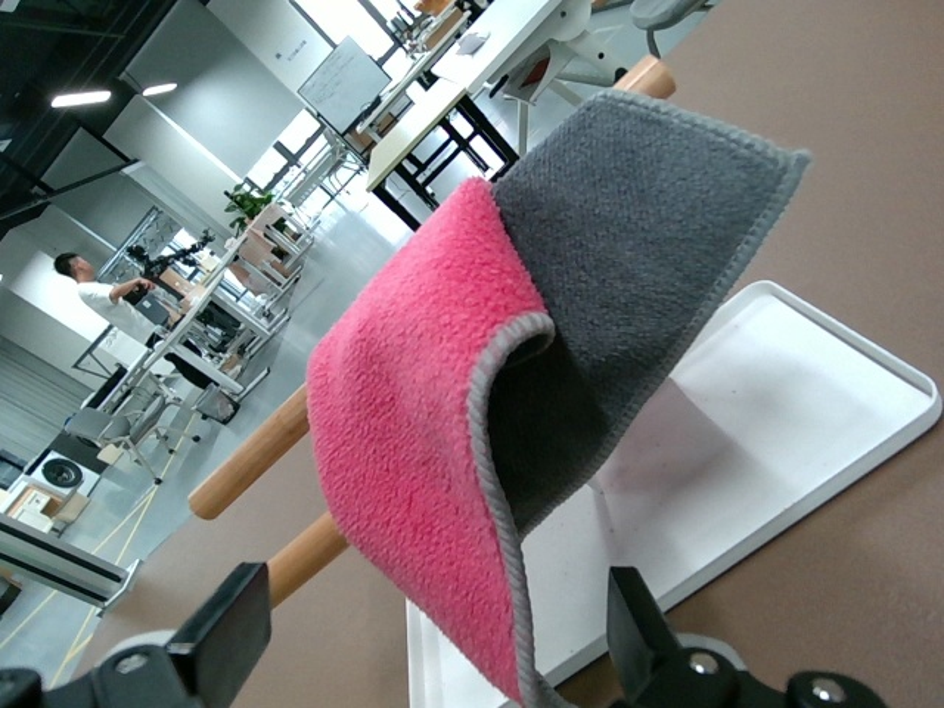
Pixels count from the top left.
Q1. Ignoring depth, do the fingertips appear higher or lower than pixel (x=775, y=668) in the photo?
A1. Higher

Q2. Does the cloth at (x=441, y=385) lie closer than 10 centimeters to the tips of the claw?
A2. Yes

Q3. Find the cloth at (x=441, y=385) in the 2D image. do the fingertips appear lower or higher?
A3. Lower

